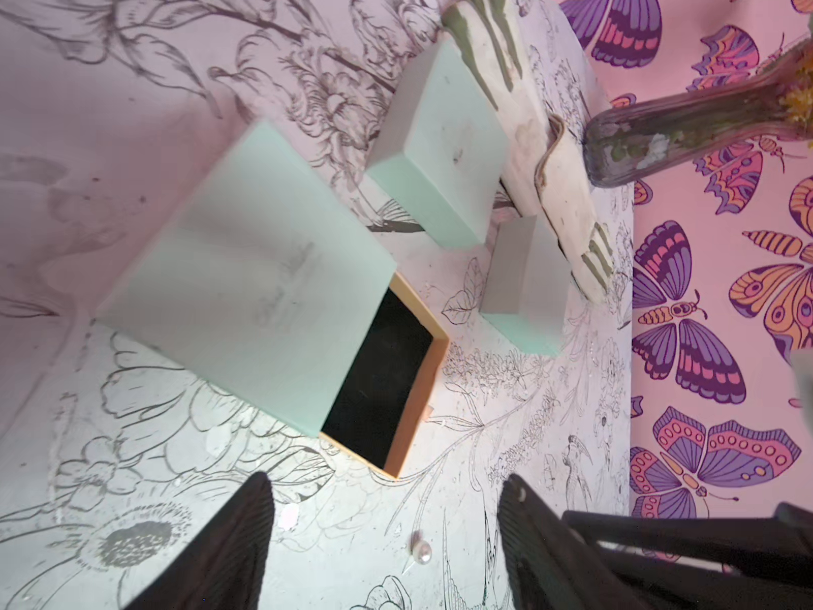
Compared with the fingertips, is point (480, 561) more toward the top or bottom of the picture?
Point (480, 561) is nearer the bottom of the picture than the fingertips.
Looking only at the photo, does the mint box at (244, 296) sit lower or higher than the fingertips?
The mint box at (244, 296) is higher in the photo.
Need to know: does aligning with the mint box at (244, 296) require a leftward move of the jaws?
Yes
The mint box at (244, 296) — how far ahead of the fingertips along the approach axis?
5.4 cm ahead.
